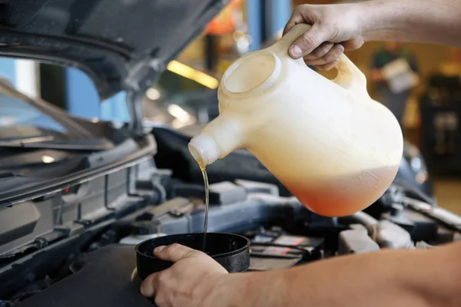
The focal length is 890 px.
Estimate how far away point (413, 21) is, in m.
1.484
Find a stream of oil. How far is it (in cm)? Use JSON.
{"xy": [206, 204], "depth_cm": 127.2}
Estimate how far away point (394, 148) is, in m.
1.347
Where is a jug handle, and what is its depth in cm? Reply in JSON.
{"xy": [343, 67], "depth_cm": 142.1}
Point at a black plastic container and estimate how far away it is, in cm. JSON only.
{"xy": [213, 247], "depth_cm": 131.9}
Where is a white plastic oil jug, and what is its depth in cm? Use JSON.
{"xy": [306, 128], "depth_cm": 126.4}
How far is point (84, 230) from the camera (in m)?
1.443
